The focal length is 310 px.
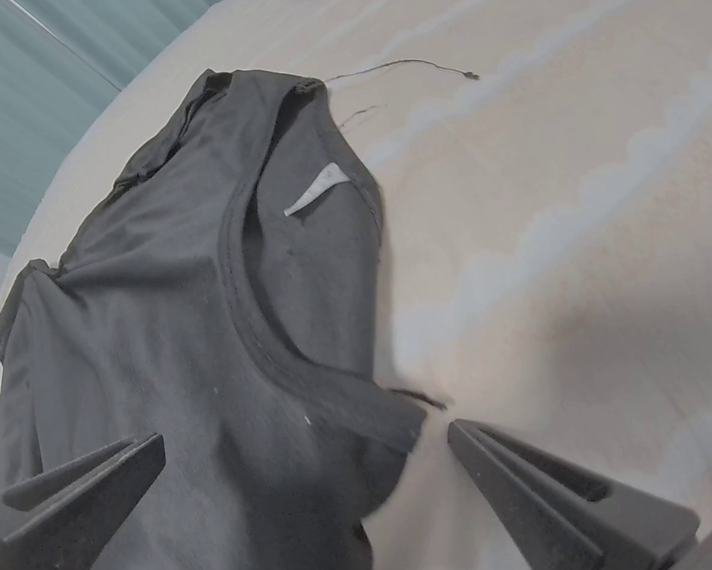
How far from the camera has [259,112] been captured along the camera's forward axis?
191mm

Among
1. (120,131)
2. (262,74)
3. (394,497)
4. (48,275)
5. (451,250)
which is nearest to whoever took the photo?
(394,497)

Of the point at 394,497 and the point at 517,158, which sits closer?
the point at 394,497

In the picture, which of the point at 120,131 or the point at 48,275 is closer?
the point at 48,275

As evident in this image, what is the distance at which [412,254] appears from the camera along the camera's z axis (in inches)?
4.25

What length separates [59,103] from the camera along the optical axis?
3.109 feet

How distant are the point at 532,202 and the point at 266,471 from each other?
0.405ft

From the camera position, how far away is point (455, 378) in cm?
8.7

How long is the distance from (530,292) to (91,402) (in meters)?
0.226

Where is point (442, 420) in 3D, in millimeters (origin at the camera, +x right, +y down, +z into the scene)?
(25, 37, 84)

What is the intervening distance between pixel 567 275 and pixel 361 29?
0.221 m

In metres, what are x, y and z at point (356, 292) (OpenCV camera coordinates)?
(0.000, 0.002, 0.101)

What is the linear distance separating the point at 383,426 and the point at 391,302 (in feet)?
0.129

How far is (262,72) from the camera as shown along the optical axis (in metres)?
0.211

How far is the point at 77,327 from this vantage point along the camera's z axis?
173 mm

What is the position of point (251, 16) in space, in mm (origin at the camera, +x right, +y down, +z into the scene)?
(-144, -422, 372)

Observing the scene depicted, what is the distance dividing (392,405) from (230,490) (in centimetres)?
6.4

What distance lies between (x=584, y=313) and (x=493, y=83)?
108 millimetres

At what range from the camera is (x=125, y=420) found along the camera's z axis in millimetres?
120

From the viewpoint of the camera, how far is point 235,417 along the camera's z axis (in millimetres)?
101

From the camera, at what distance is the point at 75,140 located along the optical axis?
1.130 m

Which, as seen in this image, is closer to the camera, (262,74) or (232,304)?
(232,304)

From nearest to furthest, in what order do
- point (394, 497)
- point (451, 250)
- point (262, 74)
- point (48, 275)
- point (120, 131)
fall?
point (394, 497), point (451, 250), point (262, 74), point (48, 275), point (120, 131)
